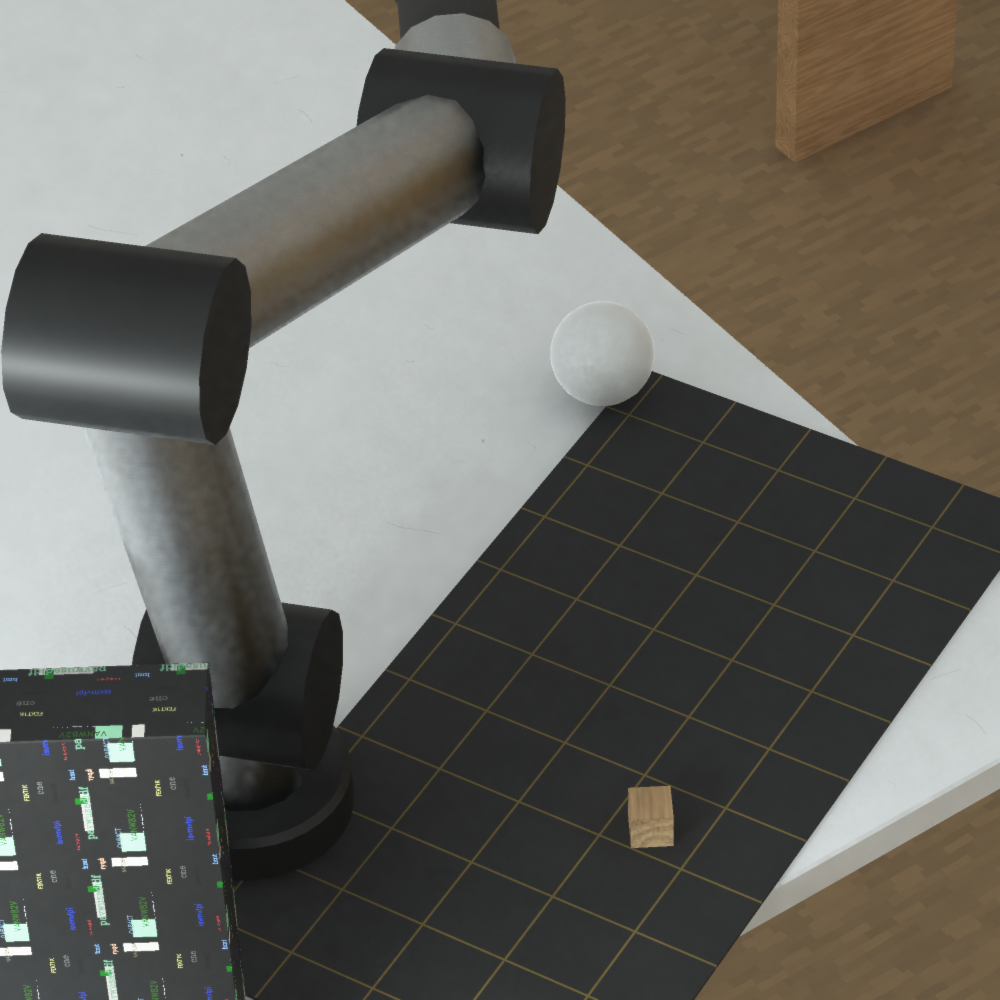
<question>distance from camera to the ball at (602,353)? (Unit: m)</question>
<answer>2.7 m</answer>
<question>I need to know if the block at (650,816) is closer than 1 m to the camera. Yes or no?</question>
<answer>No</answer>
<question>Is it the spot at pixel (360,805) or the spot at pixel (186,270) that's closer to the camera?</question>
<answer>The spot at pixel (186,270)</answer>
